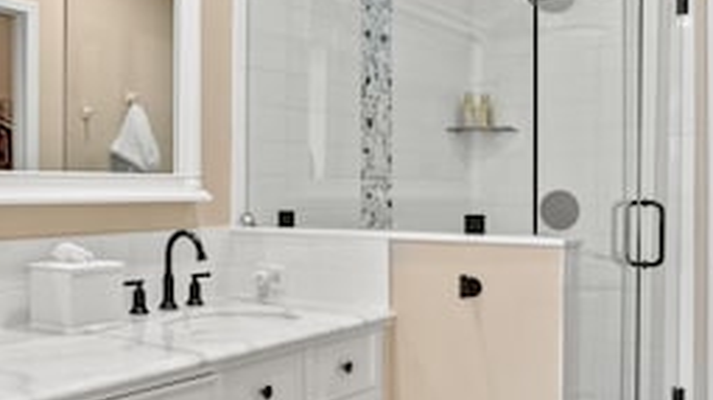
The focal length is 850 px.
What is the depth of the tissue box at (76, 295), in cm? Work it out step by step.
Opposite edges: (27, 295), (124, 295)
Real size ≈ 23.7 cm
Size in the image = 124 - 27 = 97 px
Distance from the camera = focal length · real size / size in the image = 850 · 23.7 / 97 = 207.7 cm
